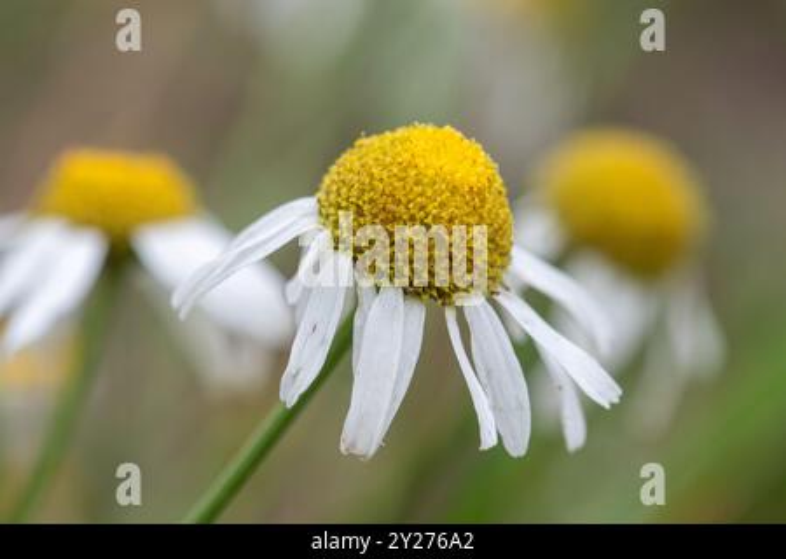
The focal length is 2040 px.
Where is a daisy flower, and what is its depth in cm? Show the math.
Pixel: (397, 296)
Opposite edges: (278, 208), (617, 397)
Apparent size = sqrt((617 - 278)^2 + (397 - 208)^2) = 388 px
Actual size ≈ 1.6 cm
Distance from the camera = focal length * actual size / apparent size = 2040 * 1.6 / 388 = 8.4 cm
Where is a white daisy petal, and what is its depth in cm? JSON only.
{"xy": [376, 374], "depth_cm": 7.9}
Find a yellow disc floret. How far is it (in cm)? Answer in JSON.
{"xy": [423, 198], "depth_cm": 8.3}
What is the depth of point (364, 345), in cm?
7.9
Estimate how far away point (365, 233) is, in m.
0.083
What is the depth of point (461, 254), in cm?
8.3
